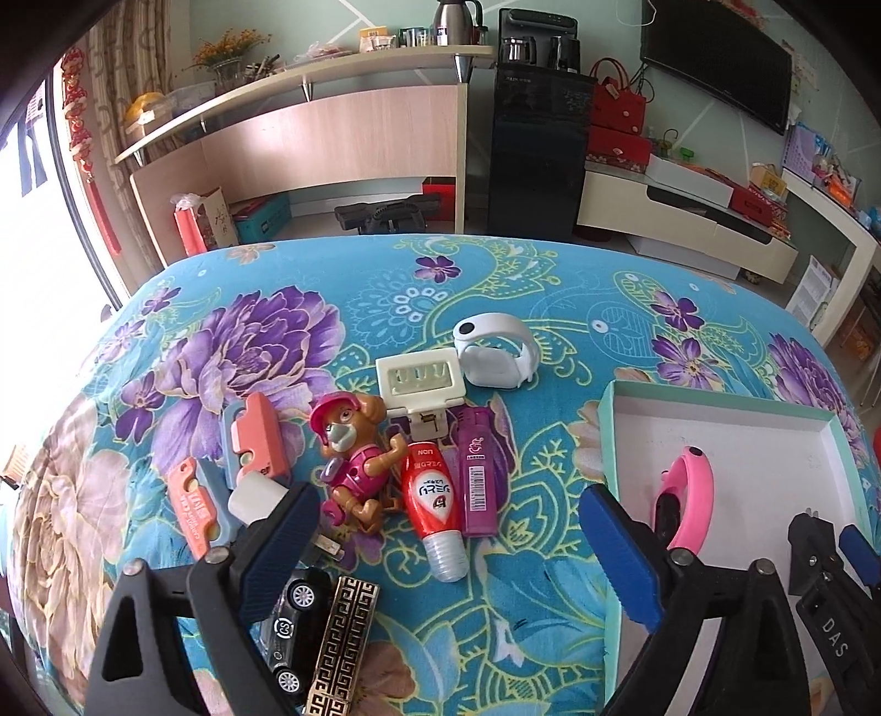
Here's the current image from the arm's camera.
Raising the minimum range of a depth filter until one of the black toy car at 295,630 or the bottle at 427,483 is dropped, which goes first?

the black toy car

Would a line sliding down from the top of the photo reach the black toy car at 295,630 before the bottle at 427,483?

no

